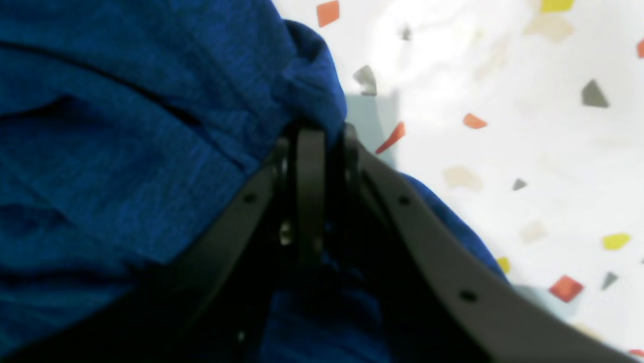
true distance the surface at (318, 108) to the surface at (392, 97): 0.03 meters
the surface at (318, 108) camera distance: 0.10 meters
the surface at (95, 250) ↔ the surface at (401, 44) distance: 0.14 meters
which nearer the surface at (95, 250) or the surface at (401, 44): The surface at (401, 44)
